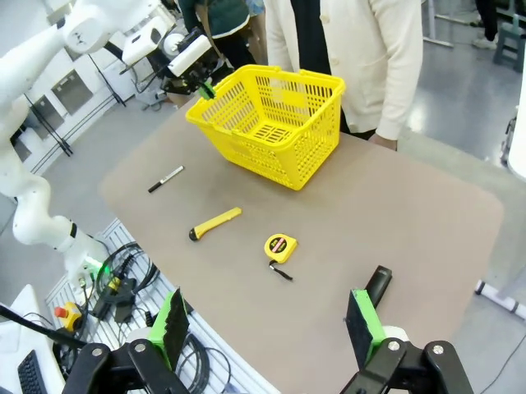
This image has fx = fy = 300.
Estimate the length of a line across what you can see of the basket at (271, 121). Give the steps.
True span ~ 27.4 cm
Edge pixels: (245, 167), (287, 72)
Span in the image = sqrt((287 - 245)**2 + (167 - 72)**2) = 104 px
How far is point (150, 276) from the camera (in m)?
0.865
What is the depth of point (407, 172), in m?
0.651
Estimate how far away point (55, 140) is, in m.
3.580
